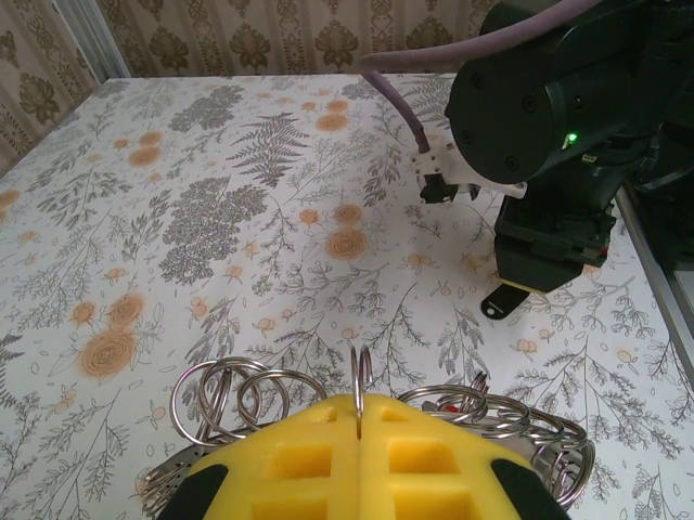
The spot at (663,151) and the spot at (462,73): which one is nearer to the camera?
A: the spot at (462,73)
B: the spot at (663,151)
A

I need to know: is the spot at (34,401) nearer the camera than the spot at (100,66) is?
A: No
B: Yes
B

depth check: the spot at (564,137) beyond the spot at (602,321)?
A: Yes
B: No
B

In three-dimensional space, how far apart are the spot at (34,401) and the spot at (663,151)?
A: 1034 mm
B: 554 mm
B

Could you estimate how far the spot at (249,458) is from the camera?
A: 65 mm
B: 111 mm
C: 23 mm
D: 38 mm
A

